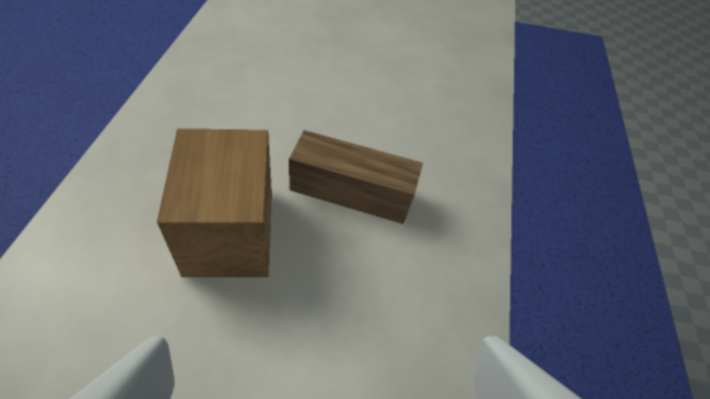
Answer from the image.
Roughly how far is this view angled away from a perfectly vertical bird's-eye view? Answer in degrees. ~39 degrees.
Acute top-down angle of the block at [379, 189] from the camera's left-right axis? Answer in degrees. ~16 degrees.
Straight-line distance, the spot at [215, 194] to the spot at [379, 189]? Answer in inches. ~4.6 inches.
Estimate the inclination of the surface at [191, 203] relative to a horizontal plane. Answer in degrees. ~0 degrees.
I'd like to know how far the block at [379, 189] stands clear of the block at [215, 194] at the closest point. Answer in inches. ~0.5 inches.
